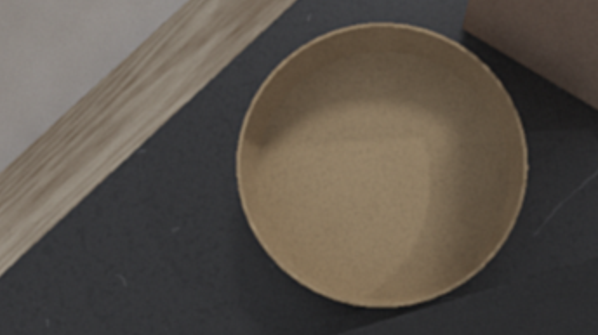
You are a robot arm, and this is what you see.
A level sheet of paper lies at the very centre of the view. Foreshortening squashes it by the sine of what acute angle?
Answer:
Approximately 77 deg.
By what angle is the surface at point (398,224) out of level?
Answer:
Approximately 0 deg.
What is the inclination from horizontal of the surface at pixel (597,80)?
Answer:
Approximately 90 deg.
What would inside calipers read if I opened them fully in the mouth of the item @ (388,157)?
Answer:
Approximately 135mm.
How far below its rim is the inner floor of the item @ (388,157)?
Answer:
Approximately 29mm.
